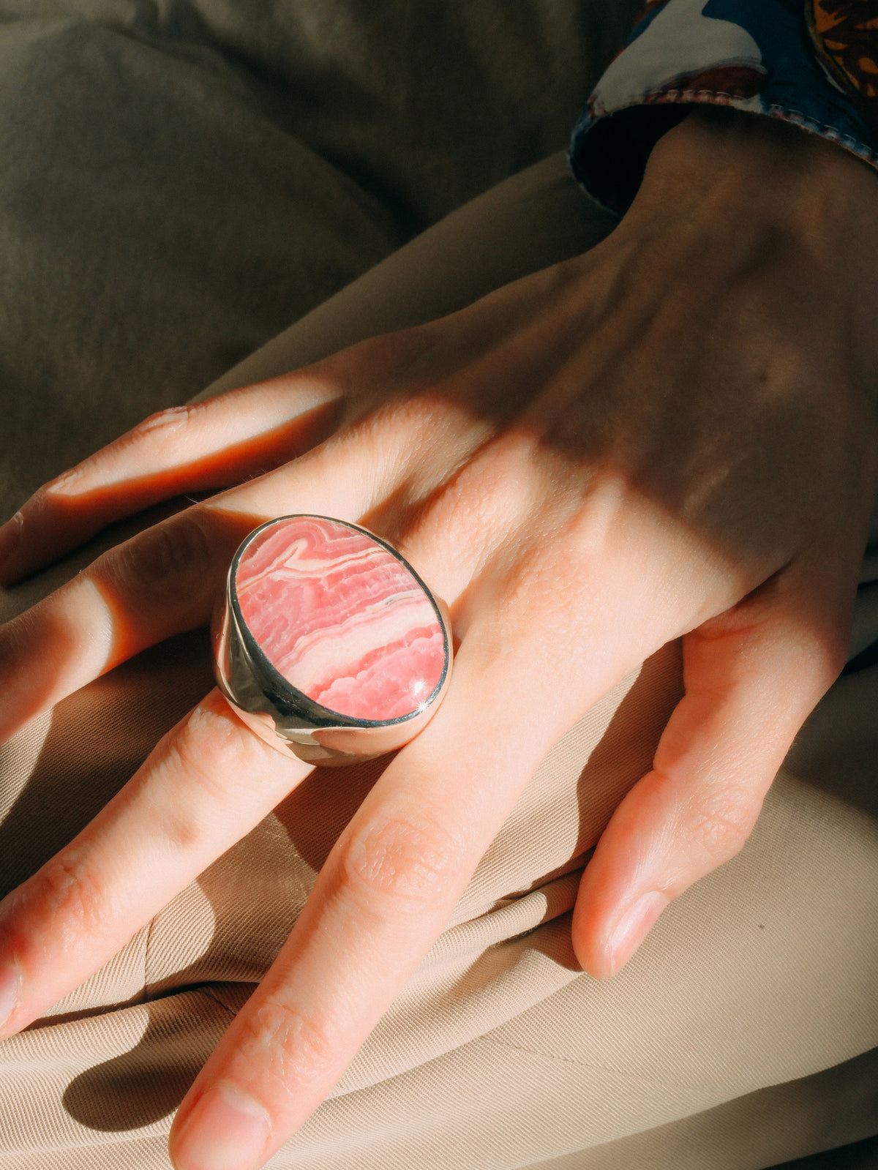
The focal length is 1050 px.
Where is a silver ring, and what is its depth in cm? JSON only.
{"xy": [331, 640], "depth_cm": 13.6}
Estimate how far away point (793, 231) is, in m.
0.185
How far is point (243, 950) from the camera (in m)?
0.135
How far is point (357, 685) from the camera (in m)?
0.134
